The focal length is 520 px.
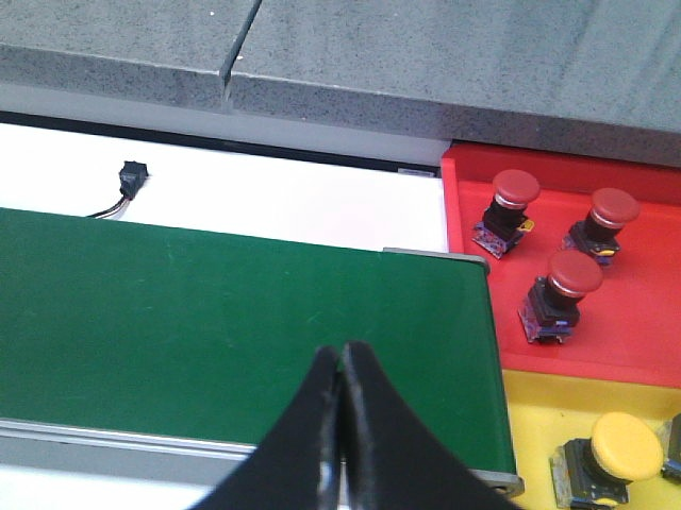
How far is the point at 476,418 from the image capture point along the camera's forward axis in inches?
11.92

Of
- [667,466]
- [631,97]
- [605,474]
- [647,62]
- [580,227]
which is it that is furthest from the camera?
[647,62]

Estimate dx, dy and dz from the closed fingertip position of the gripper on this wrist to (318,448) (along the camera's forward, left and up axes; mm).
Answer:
(-43, 6, 3)

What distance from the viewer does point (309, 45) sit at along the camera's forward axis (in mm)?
521

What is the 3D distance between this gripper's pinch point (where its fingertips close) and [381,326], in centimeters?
22.4

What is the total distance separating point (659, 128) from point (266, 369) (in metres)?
0.410

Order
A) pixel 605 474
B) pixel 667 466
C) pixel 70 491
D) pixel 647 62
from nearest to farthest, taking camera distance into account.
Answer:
pixel 605 474, pixel 70 491, pixel 667 466, pixel 647 62

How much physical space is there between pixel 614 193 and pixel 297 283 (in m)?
0.272

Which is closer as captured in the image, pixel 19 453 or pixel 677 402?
pixel 19 453

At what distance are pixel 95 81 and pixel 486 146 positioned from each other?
14.80 inches

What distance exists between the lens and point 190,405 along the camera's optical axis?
11.50 inches

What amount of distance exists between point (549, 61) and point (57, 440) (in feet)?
1.761

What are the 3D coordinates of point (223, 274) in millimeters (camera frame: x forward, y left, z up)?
(353, 76, -21)

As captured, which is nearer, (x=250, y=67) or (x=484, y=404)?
(x=484, y=404)

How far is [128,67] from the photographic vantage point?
474 millimetres

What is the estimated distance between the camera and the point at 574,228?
46.1cm

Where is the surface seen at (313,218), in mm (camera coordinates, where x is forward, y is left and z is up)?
(495, 23, 23)

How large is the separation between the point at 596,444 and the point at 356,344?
0.243 metres

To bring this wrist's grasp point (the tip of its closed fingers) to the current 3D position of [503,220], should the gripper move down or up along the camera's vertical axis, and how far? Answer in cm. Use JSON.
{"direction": "up", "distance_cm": 5.1}

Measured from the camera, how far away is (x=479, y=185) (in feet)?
1.782

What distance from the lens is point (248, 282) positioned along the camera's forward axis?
351 mm

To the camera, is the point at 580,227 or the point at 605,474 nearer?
the point at 605,474

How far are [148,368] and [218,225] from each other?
0.195 m

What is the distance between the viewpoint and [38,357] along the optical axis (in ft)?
0.992

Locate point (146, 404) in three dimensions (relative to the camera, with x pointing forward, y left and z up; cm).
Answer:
(29.0, 10.5, -8.9)

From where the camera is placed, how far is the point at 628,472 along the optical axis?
0.282 metres

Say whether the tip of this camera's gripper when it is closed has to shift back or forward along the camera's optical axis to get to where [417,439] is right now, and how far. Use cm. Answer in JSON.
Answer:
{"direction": "back", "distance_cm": 4.1}
